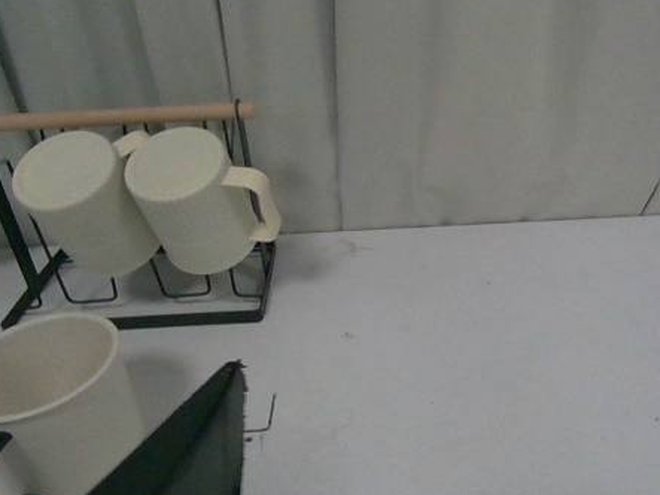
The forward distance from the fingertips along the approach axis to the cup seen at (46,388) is 218 mm.
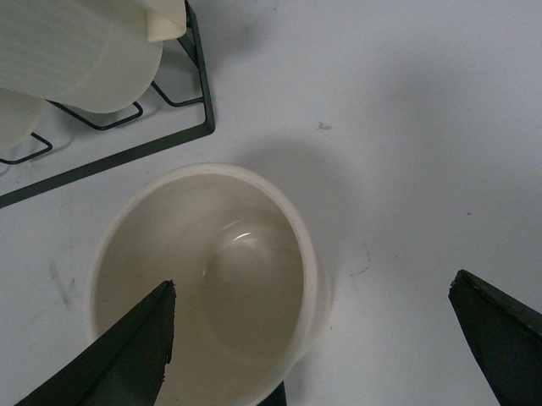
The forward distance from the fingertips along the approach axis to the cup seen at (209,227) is 100 mm.
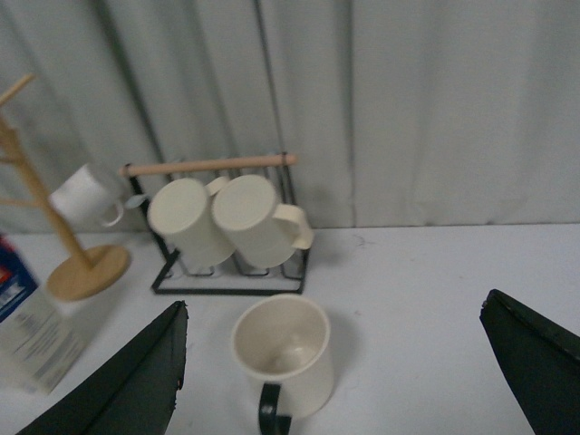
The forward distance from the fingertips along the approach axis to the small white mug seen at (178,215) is 284 mm.
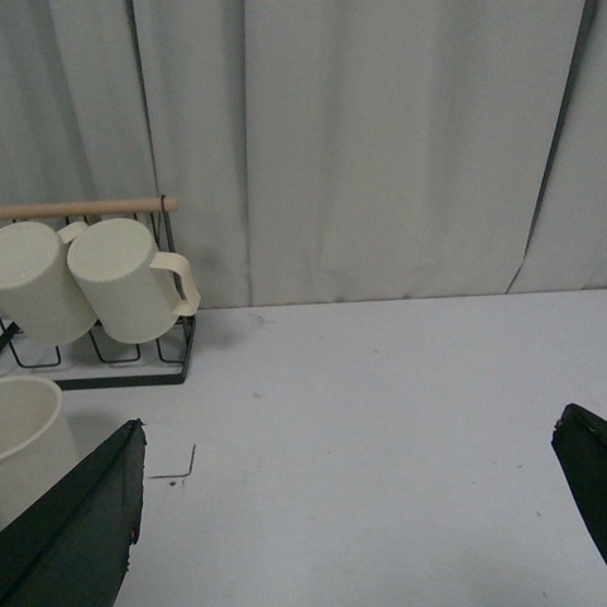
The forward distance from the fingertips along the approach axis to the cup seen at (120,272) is 305 mm.
